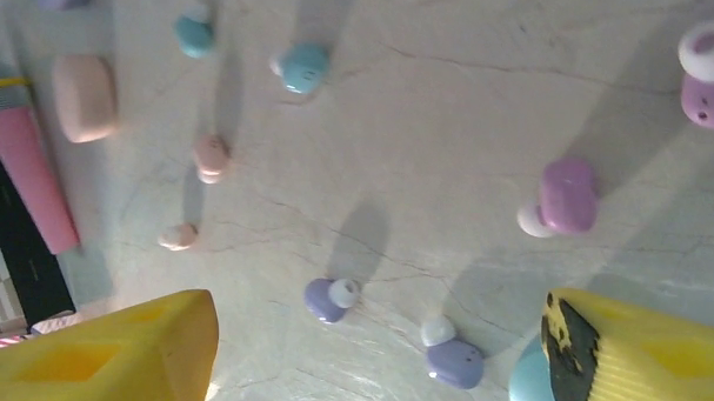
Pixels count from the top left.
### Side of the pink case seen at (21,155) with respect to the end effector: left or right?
left

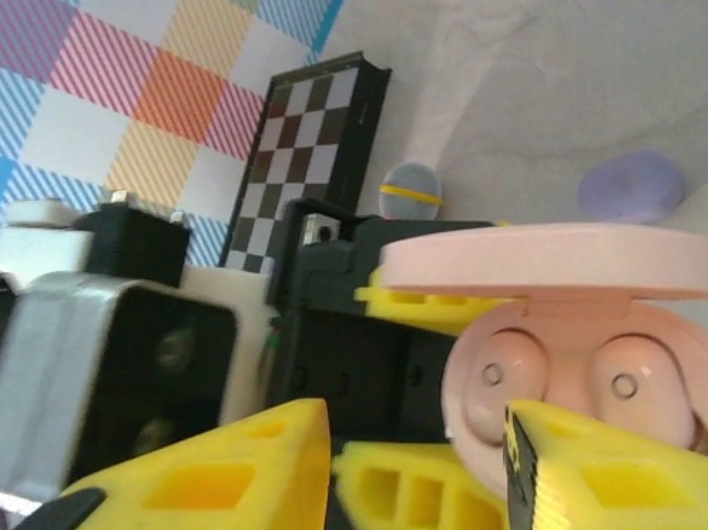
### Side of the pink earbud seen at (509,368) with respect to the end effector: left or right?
right

